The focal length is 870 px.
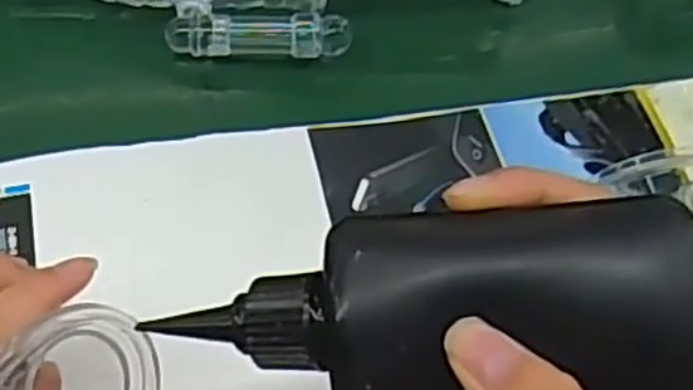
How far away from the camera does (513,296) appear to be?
0.215 meters

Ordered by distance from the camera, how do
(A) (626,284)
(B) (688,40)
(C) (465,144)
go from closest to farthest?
(A) (626,284) → (C) (465,144) → (B) (688,40)

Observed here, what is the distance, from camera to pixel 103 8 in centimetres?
48.4

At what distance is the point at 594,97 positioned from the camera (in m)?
0.486

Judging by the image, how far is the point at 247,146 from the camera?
430mm

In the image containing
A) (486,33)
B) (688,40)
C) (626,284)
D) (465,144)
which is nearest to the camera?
(626,284)

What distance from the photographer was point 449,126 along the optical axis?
0.458m

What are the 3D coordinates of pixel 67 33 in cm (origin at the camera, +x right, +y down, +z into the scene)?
(-30.0, -17.4, 90.2)

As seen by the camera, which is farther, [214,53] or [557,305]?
[214,53]

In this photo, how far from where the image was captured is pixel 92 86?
938 millimetres

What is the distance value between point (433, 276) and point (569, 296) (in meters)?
0.032

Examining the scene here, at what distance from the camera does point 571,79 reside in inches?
24.46

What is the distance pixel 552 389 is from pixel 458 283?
0.032m

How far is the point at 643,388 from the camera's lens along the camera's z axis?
0.211 m

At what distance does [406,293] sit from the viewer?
0.223 metres

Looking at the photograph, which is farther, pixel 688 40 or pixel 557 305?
pixel 688 40

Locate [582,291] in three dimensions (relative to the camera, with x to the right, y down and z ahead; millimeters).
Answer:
(54, 22, 210)

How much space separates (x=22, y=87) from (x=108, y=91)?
3.73 inches

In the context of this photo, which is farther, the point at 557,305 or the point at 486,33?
the point at 486,33

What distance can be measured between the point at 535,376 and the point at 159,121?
0.813 m

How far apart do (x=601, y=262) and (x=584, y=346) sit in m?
0.020

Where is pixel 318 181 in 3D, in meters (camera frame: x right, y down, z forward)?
(-0.014, -0.007, 0.428)

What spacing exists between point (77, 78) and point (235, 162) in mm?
566
